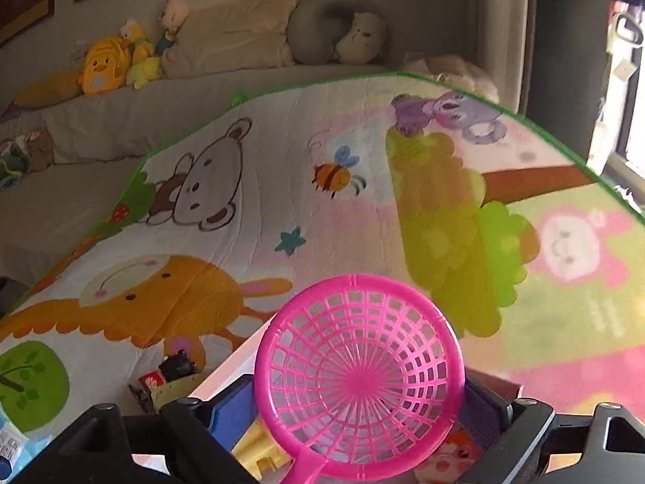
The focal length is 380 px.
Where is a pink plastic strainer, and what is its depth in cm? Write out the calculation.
Location: (359, 384)
Edge pixels: (254, 386), (463, 369)
Apparent size = √((463 - 254)² + (386 - 369)²) = 210 px
Physical size ≈ 6.9 cm
Depth = focal length × physical size / apparent size = 380 × 6.9 / 210 = 12.5 cm
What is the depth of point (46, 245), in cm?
72.1
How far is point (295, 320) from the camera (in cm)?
13.0
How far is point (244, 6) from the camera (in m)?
1.010
